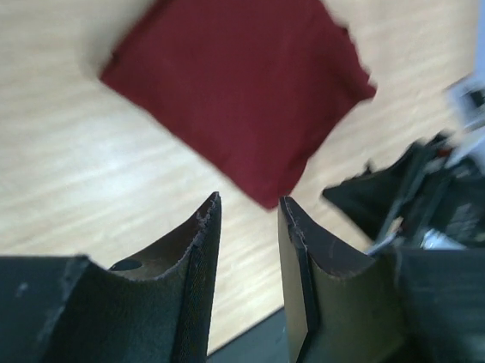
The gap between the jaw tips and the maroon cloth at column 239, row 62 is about 9 in.
